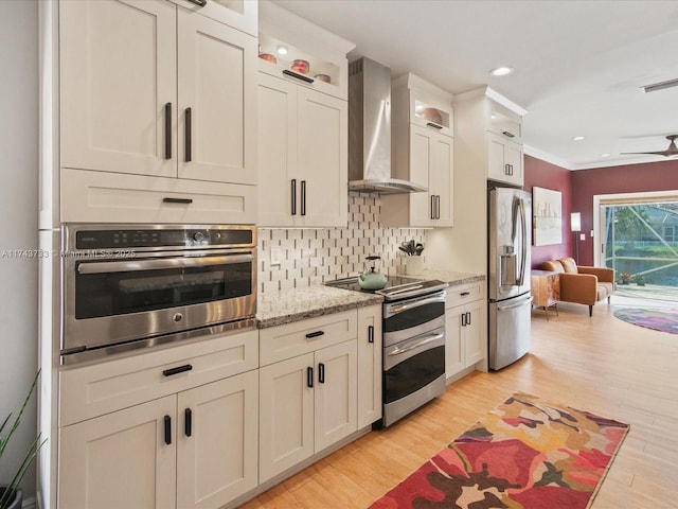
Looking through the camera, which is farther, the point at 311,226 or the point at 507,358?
the point at 507,358

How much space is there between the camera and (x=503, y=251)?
353cm

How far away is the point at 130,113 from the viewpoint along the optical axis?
140cm

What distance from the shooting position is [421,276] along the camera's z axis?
11.3 ft

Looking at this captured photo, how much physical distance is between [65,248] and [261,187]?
1.09m

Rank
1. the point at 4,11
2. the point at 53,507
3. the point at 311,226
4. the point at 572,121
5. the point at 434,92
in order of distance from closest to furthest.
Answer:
1. the point at 53,507
2. the point at 4,11
3. the point at 311,226
4. the point at 434,92
5. the point at 572,121

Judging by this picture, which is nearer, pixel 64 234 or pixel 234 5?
pixel 64 234

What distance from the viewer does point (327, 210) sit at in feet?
8.20

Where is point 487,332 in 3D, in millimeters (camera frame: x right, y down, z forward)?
(1487, 778, 3568)

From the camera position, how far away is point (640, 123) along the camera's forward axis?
4.70 meters

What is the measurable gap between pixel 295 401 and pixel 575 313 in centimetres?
592

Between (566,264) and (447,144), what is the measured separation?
446cm

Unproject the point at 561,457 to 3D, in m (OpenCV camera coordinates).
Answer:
(1.38, 1.25, 2.21)

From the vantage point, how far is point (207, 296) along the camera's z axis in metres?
1.61

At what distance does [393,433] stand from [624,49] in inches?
132

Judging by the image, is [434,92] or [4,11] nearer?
[4,11]

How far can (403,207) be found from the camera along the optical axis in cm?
328

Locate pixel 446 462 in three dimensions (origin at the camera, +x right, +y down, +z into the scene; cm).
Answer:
(64, 125, 214)

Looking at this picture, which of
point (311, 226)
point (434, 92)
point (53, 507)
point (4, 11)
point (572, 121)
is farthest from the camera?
point (572, 121)

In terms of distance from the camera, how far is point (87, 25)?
1295 mm

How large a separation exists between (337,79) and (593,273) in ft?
21.5

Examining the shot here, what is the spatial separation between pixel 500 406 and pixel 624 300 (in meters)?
6.08

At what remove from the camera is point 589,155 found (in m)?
6.73
